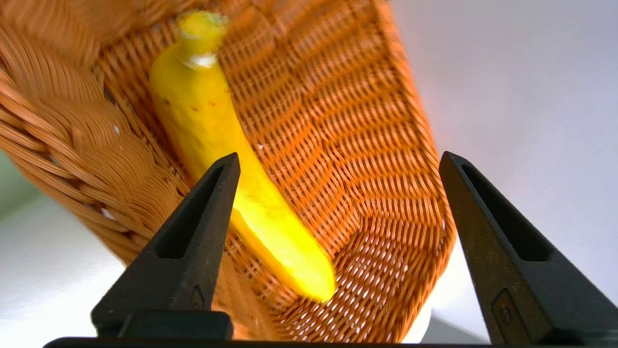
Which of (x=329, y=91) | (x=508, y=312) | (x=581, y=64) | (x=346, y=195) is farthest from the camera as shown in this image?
(x=346, y=195)

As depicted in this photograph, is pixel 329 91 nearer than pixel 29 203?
No

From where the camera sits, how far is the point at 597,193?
190 mm

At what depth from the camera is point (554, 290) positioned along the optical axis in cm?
6.5

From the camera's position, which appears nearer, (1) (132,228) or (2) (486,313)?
(2) (486,313)

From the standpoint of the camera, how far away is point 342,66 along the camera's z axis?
0.228 meters

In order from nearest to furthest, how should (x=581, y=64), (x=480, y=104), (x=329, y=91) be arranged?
(x=581, y=64) → (x=480, y=104) → (x=329, y=91)

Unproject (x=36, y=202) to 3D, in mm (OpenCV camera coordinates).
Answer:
(-144, 14, 162)

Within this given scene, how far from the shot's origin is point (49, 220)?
16.7 centimetres

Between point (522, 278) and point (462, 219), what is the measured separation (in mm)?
32

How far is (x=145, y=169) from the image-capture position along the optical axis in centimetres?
16.0

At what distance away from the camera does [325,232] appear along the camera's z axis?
27.8cm

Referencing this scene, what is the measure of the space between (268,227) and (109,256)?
0.313 ft

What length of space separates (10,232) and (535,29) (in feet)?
0.941

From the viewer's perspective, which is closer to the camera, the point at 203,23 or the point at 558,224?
the point at 203,23

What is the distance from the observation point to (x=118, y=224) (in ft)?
0.363

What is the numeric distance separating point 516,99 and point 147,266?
210 mm

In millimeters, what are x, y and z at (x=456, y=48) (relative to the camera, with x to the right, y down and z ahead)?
(89, -79, 192)

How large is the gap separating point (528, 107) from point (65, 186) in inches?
9.08

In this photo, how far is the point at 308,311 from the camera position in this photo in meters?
0.256

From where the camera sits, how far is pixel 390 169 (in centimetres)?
26.4

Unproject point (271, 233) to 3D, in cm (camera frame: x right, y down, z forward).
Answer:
(-2.6, 3.7, 20.0)

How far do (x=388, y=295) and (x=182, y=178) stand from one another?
0.588ft
